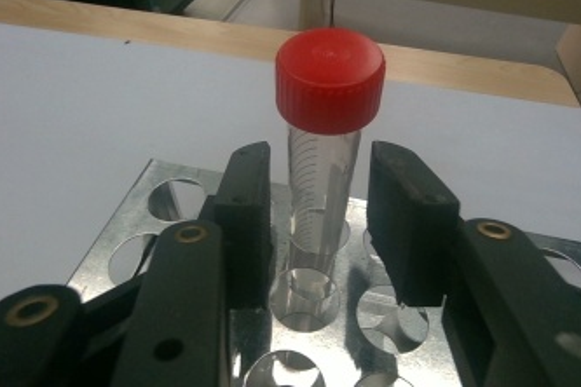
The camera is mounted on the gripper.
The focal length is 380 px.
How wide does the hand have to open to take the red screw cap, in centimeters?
1.9 centimetres
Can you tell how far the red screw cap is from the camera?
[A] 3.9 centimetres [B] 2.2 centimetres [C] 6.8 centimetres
C
